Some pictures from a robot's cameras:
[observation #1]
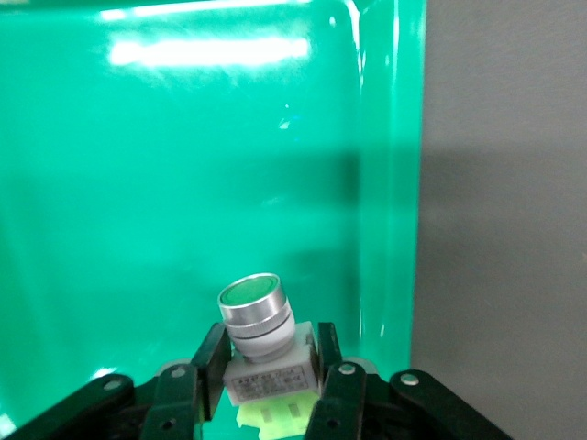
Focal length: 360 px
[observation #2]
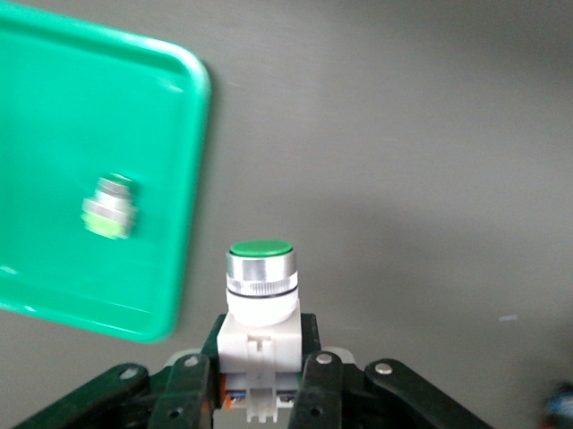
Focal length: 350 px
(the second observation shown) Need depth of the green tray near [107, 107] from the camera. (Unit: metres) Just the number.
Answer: 0.367
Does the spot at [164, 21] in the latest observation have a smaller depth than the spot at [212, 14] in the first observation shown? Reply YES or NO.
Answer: NO.
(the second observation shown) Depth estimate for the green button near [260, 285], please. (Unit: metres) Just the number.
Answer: 0.128
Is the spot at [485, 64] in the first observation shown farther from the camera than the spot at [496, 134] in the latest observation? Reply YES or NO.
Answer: NO.
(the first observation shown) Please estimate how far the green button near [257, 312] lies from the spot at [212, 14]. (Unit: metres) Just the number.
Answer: 0.146
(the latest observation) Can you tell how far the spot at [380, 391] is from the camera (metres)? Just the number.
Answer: 0.102
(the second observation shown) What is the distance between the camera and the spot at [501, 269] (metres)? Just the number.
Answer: 0.382
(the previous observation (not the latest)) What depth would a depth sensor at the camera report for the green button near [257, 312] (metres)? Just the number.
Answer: 0.135
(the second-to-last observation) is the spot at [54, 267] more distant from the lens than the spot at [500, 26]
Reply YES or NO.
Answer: YES.
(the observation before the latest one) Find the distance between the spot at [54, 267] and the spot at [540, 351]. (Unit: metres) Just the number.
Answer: 0.316
